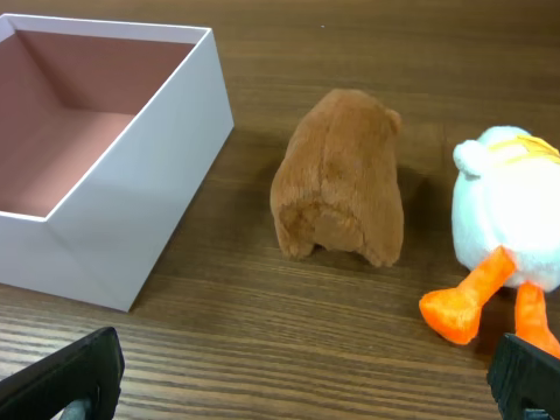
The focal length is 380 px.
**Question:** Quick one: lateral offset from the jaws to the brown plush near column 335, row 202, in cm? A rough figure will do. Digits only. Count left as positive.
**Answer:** -1

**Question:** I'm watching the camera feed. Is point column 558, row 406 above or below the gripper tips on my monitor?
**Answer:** below

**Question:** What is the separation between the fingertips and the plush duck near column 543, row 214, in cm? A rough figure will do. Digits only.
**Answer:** 16

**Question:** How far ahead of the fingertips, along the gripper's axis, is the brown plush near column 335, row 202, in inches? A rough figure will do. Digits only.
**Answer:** 5

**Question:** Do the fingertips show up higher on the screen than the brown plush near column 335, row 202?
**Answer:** no

